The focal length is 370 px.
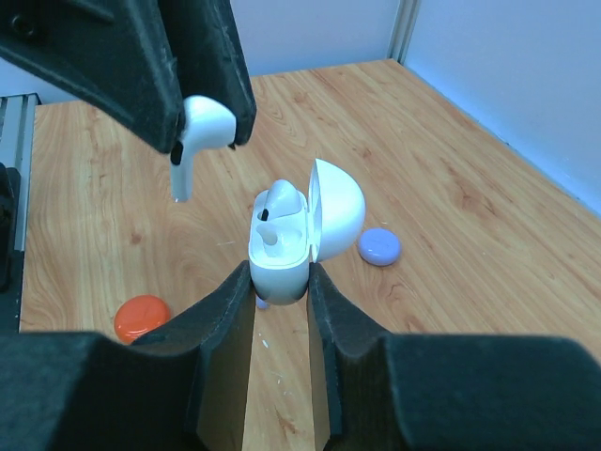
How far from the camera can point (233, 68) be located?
10.1 cm

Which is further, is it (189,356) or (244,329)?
(244,329)

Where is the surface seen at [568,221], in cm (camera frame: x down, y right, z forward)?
(-0.3, 37.3, 49.8)

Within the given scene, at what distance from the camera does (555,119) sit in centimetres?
56.0

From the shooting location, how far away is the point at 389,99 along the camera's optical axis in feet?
2.269

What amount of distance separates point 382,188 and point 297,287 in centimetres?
41.8

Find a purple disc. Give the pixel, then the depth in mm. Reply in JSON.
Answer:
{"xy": [380, 246], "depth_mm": 417}

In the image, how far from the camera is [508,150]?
1.976ft

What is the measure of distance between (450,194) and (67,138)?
22.45 inches

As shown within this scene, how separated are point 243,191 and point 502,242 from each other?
0.342 m

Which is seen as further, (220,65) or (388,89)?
(388,89)

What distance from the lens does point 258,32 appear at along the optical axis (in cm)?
68.8

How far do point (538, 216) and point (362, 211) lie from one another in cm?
49.0

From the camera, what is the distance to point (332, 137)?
0.593 metres

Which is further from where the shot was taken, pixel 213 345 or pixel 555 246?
pixel 555 246

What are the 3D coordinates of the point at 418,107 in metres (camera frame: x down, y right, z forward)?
(-0.216, 0.225, 0.680)

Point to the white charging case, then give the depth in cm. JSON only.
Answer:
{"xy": [283, 252], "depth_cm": 11.9}

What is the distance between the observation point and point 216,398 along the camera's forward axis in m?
0.075

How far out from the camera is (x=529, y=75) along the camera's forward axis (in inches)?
22.85
